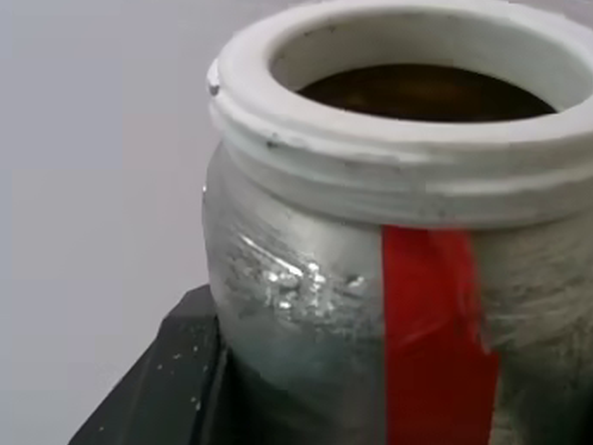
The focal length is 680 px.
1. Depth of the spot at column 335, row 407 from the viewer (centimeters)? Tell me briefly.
Maybe 6.3 cm.
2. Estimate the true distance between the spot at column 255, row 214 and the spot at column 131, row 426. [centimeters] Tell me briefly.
Somewhere around 2.3 cm.
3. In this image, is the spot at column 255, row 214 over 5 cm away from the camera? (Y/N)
Y
